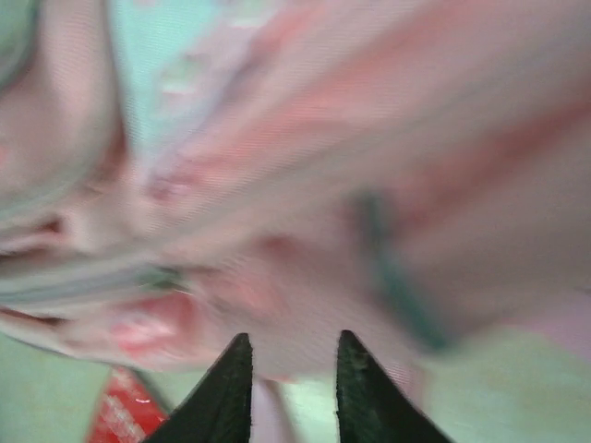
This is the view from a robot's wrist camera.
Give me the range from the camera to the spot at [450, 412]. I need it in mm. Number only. 169
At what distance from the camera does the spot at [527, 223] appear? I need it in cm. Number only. 15.4
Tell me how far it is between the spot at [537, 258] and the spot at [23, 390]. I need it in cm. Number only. 51.3
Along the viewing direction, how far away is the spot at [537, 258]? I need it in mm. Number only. 153
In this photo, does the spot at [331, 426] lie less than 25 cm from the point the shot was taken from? yep
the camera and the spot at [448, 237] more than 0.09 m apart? yep
